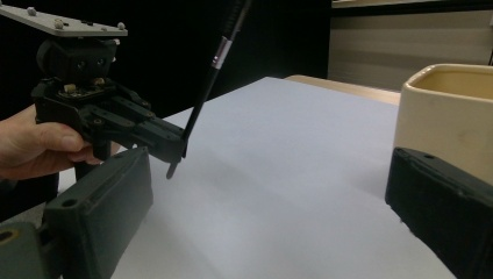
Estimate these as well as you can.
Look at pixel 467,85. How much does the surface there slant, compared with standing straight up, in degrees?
3
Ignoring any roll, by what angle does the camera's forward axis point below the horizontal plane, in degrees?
30
